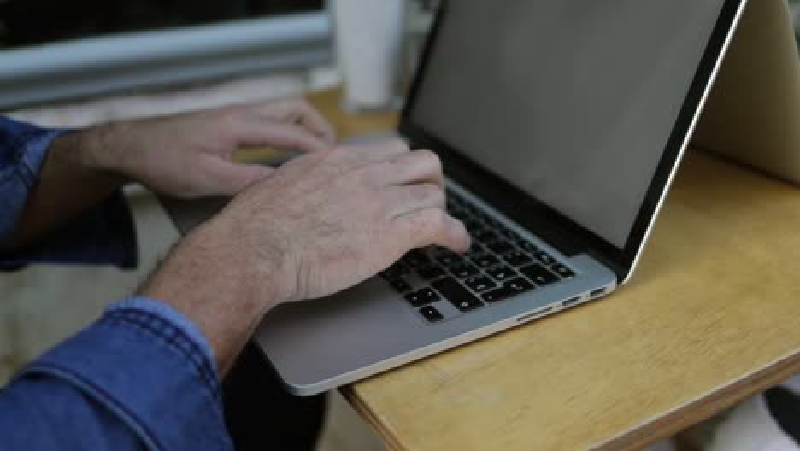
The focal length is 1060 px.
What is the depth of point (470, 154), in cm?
77.2
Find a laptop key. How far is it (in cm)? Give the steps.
Pixel: (457, 294)
Edge pixels: (436, 281), (481, 306)
Size in the image = √((481 - 436)² + (306 - 281)²) = 51 px
Physical size ≈ 2.9 cm
Distance = focal length · physical size / size in the image = 1060 · 2.9 / 51 = 60.3 cm
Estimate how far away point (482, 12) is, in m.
0.795
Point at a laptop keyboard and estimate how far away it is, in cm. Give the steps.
Pixel: (474, 269)
Edge pixels: (388, 282), (564, 263)
Size in the image = √((564 - 388)² + (282 - 263)²) = 177 px
Physical size ≈ 10.6 cm
Distance = focal length · physical size / size in the image = 1060 · 10.6 / 177 = 63.5 cm
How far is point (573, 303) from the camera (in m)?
0.613
